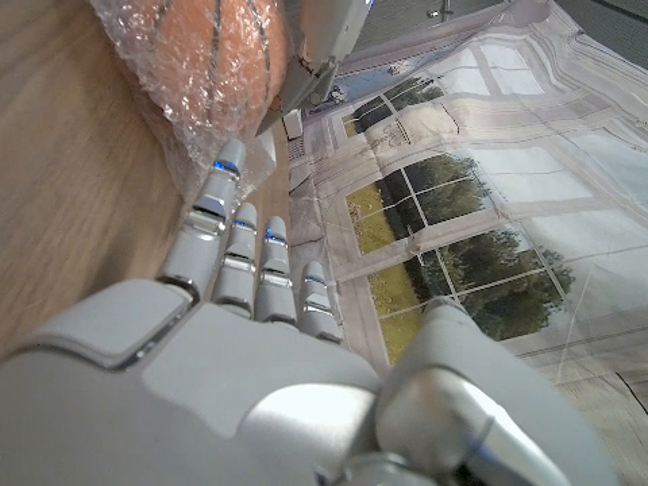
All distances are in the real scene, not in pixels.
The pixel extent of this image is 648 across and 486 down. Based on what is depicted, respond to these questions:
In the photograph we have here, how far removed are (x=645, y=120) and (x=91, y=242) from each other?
0.936 metres

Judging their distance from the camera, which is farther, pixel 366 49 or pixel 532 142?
pixel 366 49

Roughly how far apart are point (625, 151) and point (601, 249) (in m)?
0.265

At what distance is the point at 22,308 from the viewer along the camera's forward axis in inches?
4.24

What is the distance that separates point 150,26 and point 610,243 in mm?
604

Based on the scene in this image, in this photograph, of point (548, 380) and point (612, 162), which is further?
point (612, 162)

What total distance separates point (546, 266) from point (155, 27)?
533mm

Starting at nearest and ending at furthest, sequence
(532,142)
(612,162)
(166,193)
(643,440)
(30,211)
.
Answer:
1. (30,211)
2. (166,193)
3. (643,440)
4. (612,162)
5. (532,142)

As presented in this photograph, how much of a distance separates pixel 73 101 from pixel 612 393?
0.586 metres

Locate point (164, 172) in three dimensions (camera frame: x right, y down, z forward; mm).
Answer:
(-124, -50, 223)

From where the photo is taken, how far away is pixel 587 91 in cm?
75.1

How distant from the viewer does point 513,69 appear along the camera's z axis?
0.818 meters

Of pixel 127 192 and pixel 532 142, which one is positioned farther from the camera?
pixel 532 142

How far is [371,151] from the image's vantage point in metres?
0.703

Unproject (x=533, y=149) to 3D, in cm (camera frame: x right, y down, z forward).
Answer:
(41.4, -17.1, 64.6)

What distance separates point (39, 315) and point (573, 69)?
3.565 feet

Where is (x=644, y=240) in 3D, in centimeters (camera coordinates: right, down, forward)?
(45.2, -0.1, 47.1)

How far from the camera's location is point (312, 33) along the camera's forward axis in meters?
0.241

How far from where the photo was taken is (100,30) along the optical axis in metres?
0.182

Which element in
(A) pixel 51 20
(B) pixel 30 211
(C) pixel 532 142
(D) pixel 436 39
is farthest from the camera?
(D) pixel 436 39

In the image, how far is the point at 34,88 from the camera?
0.131 meters

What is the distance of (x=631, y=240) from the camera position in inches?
18.63

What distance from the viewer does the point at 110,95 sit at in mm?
180
